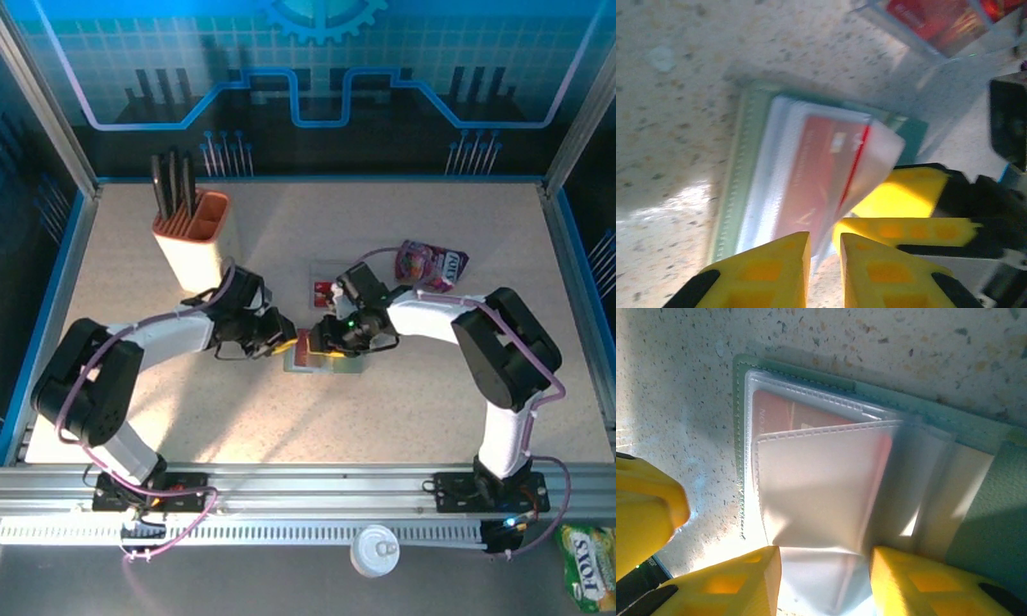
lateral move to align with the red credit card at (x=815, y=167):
0.005 m to the left.
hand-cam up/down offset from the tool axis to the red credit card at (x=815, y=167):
0.012 m up.
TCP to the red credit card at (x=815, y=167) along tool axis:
0.038 m.
